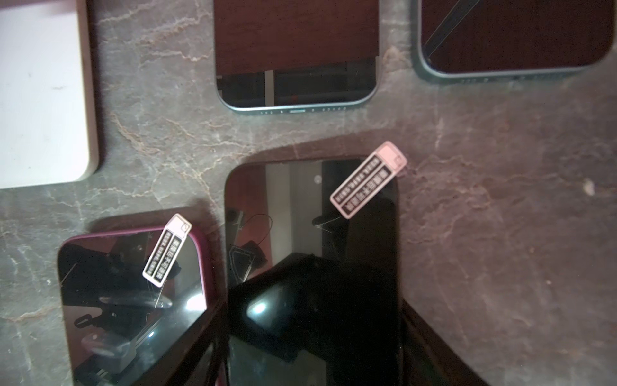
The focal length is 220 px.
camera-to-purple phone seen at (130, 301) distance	98 mm
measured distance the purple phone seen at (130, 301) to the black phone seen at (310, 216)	91 mm
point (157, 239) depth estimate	95 mm
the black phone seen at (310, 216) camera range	81 mm
